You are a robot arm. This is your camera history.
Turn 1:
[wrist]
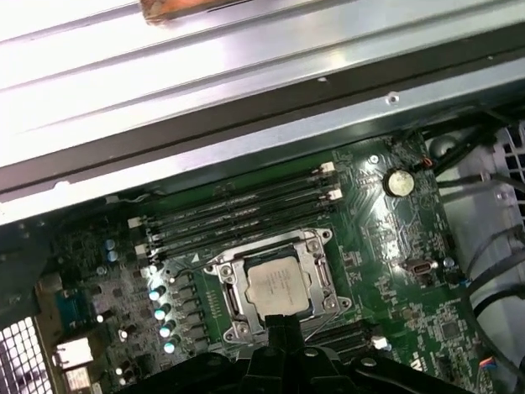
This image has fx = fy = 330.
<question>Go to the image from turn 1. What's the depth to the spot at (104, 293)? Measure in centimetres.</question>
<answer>Roughly 25.8 cm</answer>
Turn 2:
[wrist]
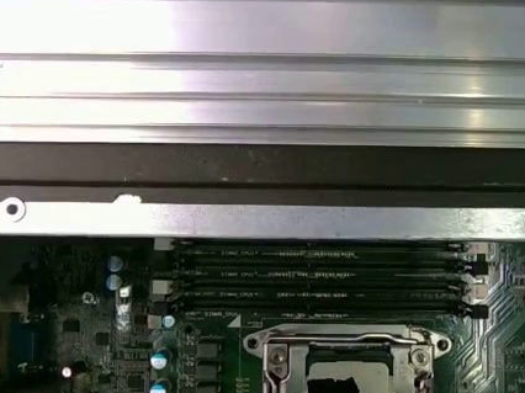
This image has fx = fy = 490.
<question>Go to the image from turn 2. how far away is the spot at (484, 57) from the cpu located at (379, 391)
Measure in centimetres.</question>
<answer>Roughly 18.9 cm</answer>
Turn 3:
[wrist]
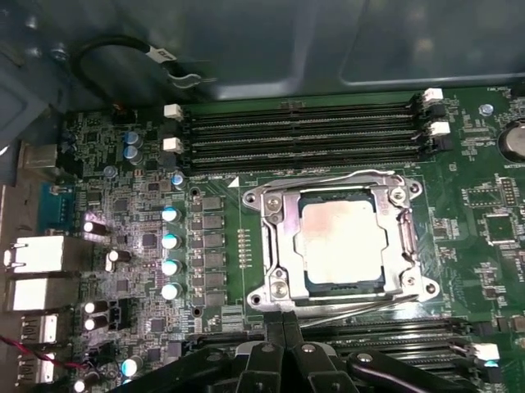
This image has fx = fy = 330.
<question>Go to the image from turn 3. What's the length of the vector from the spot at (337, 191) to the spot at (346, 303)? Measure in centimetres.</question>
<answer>Roughly 6.1 cm</answer>
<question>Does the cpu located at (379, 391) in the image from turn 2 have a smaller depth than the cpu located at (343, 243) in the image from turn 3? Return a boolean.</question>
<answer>False</answer>
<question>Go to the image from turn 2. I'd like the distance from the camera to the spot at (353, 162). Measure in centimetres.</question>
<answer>Roughly 9.4 cm</answer>
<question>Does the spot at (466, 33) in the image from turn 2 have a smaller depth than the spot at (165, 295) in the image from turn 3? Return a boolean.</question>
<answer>False</answer>
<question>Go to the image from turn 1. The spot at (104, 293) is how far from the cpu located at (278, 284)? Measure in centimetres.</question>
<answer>Roughly 13.6 cm</answer>
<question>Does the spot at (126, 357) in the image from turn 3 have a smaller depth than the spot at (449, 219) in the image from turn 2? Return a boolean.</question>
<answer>False</answer>
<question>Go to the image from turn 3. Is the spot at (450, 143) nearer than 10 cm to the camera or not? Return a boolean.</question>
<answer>False</answer>
